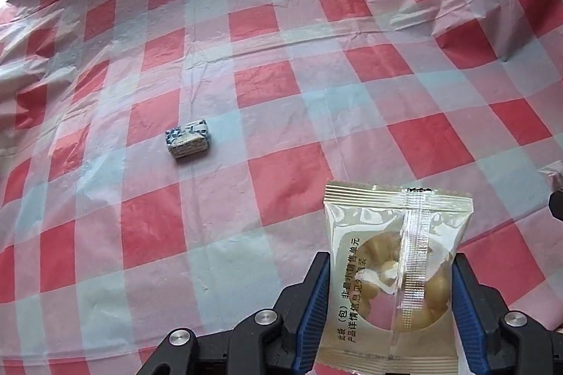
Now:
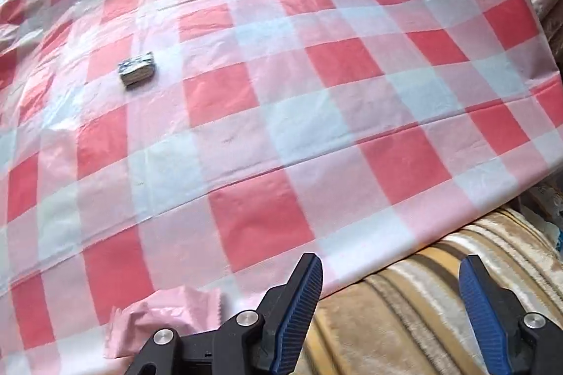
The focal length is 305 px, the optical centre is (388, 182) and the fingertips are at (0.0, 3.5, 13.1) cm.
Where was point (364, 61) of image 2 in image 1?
[453, 144]
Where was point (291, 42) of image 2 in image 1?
[371, 117]
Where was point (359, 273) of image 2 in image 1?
out of view
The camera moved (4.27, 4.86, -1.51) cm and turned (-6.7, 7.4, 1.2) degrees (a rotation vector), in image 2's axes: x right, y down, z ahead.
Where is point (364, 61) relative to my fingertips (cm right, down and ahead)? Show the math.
In image 1: (453, 144)
Lens distortion: too large to triangulate
Depth by eye ≈ 26.1 cm
Right of the camera ≈ -2.3 cm
Down from the camera ≈ -10.9 cm
From the fingertips = (right, down, depth) - fingertips = (-2.3, -10.9, 26.1) - (0.0, 3.5, 13.1) = (-2.3, -14.4, 13.0) cm
Is that point where the fingertips would close? no
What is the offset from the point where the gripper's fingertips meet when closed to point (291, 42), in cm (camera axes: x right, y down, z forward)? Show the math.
In image 1: (371, 117)
Lens distortion: too large to triangulate
Depth by eye ≈ 24.9 cm
Right of the camera ≈ -8.9 cm
Down from the camera ≈ -12.9 cm
From the fingertips = (right, down, depth) - fingertips = (-8.9, -12.9, 24.9) - (0.0, 3.5, 13.1) = (-8.9, -16.4, 11.8) cm
Is that point where the fingertips would close? no
